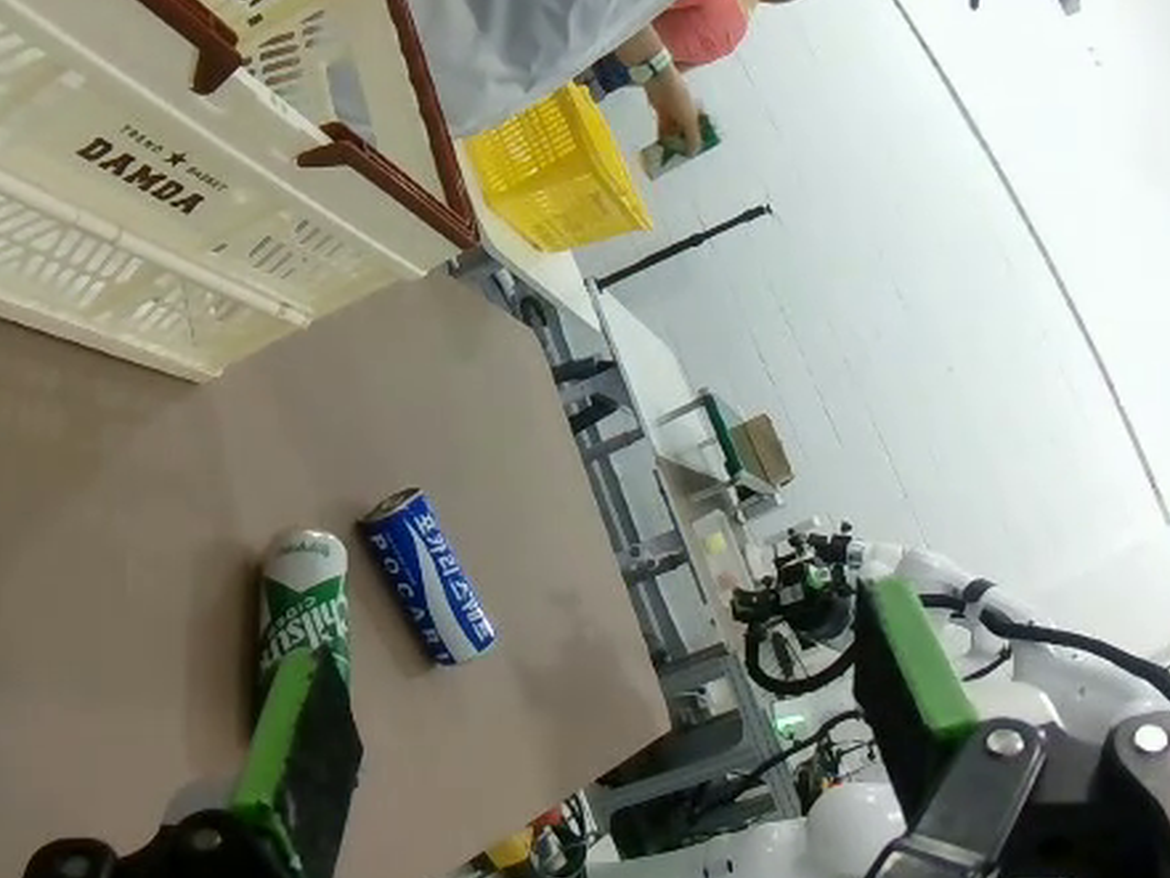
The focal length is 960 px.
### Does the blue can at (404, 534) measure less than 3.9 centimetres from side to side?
no

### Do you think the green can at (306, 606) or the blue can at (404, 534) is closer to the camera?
the green can

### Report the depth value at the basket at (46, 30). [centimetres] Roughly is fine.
28 centimetres

